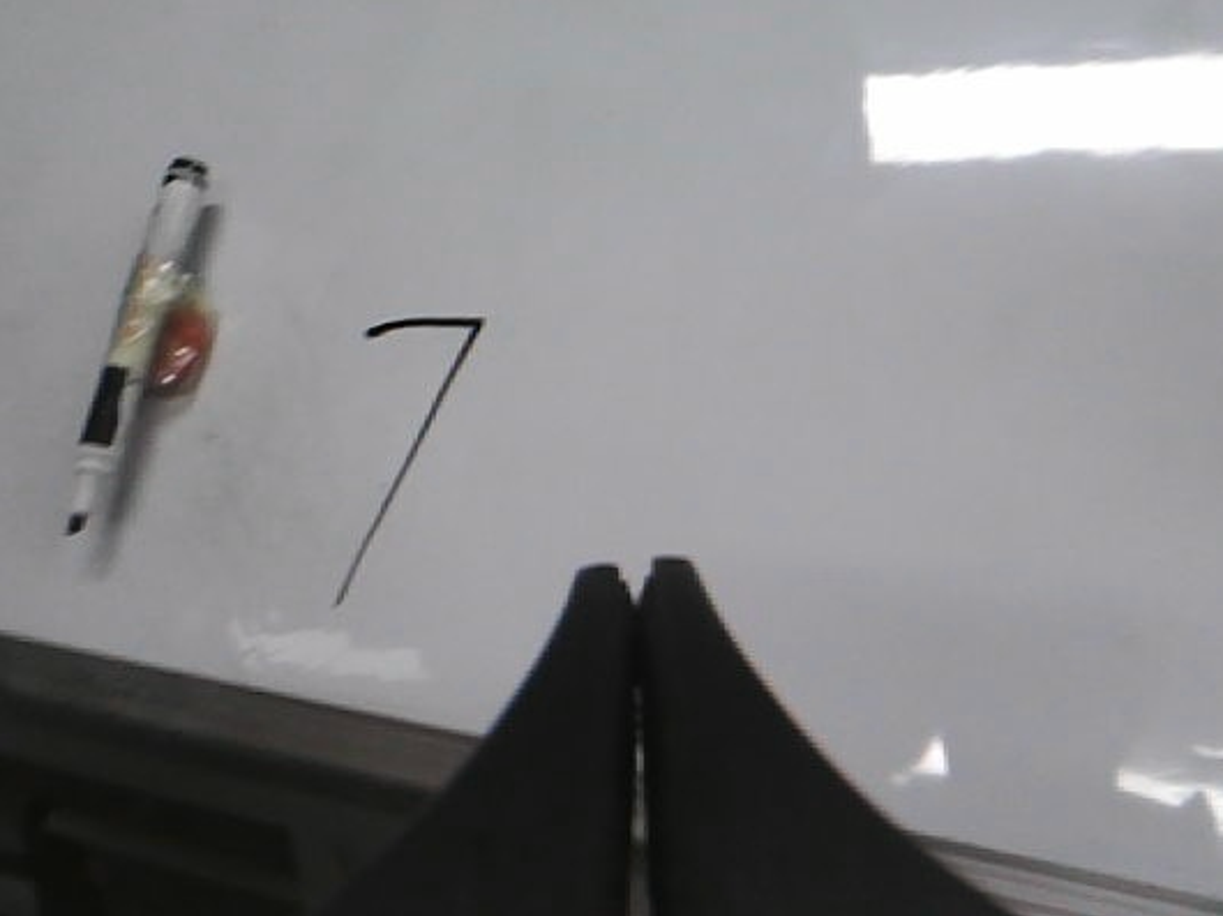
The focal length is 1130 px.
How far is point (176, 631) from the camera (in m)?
0.393
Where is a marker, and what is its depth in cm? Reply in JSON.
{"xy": [155, 282], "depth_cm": 41.2}
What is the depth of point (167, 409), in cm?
42.4
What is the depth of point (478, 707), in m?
0.346
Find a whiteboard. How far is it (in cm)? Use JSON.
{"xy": [991, 434], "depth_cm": 31.8}
